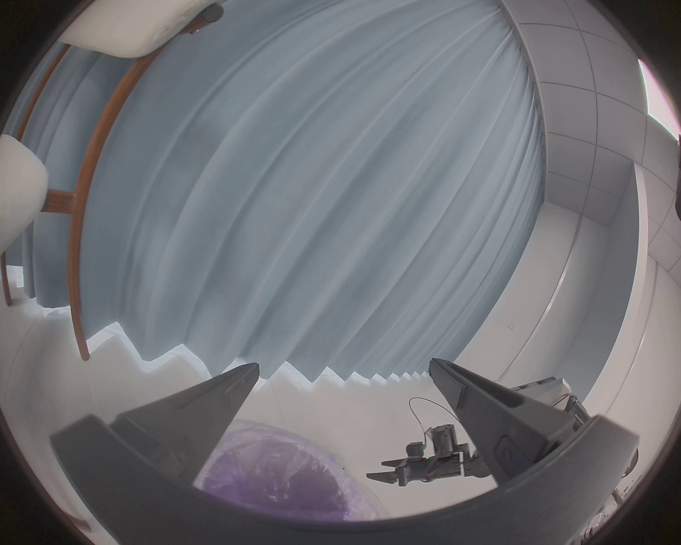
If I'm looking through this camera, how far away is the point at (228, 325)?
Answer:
Around 40.2 cm.
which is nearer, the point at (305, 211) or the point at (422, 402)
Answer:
The point at (305, 211).
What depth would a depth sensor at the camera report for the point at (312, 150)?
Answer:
Around 35.7 cm.
